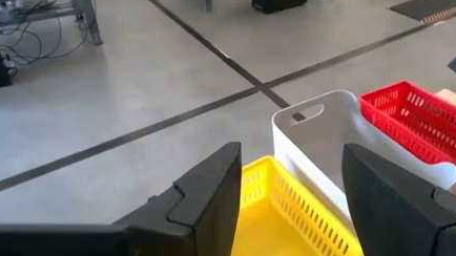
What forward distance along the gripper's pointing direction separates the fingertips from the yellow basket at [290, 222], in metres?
0.227

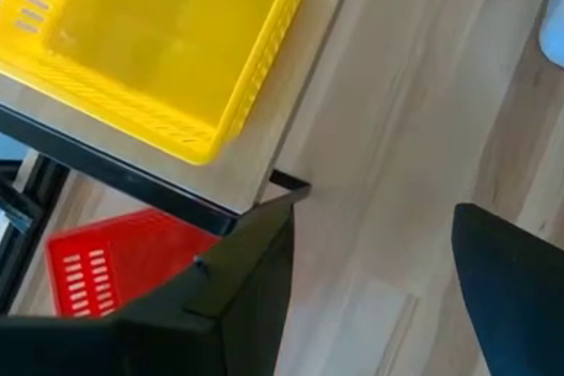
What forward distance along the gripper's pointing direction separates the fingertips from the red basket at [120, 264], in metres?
0.242

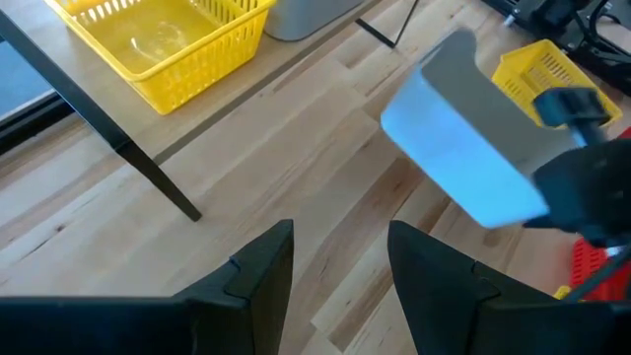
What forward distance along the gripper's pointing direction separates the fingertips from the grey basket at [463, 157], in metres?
0.196

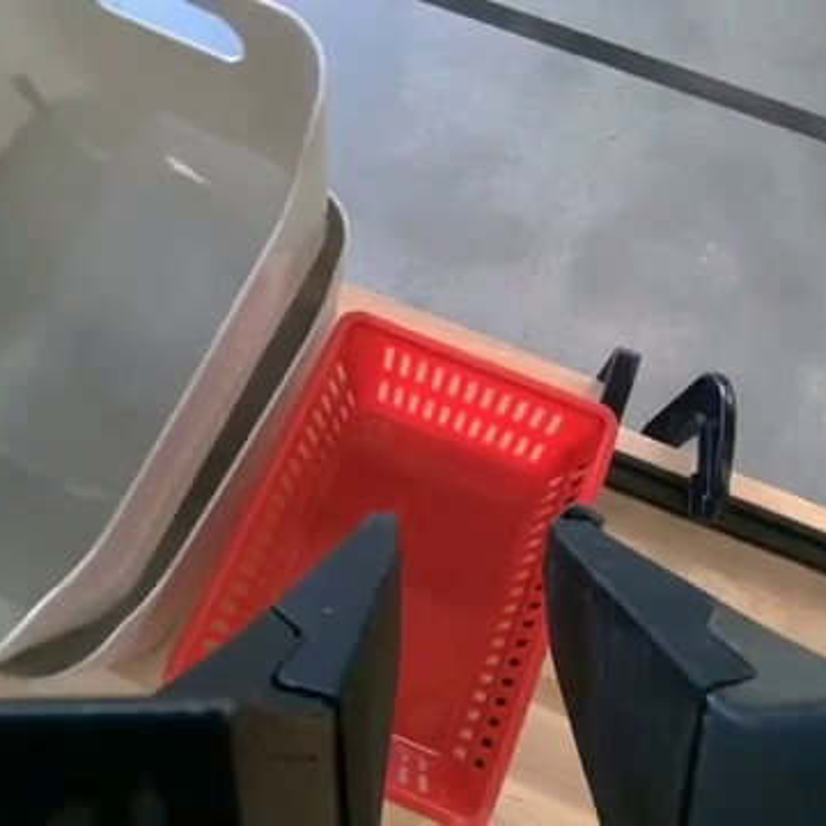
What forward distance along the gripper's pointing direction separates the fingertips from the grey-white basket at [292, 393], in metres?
0.168

